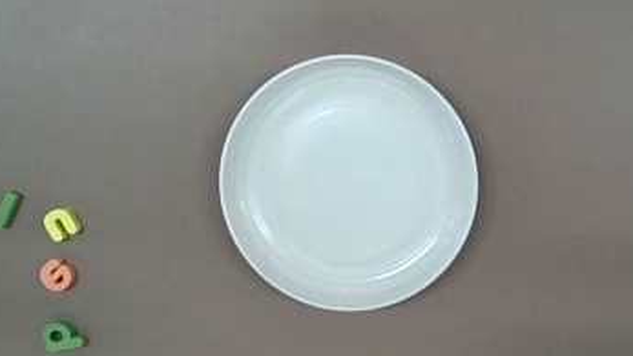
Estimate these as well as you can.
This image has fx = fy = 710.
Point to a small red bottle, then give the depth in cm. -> I don't see any small red bottle in this image.
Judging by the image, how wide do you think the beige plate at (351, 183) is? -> It measures about 19.9 cm.
